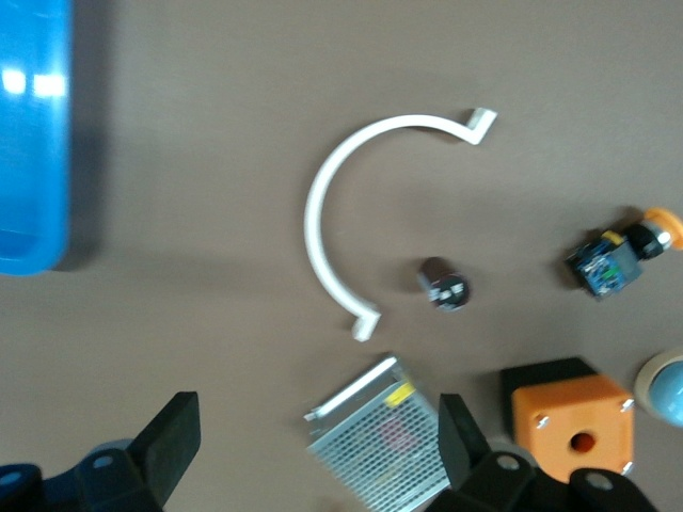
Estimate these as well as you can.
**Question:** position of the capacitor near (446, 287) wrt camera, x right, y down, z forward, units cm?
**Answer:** 7.3, 1.9, 29.5

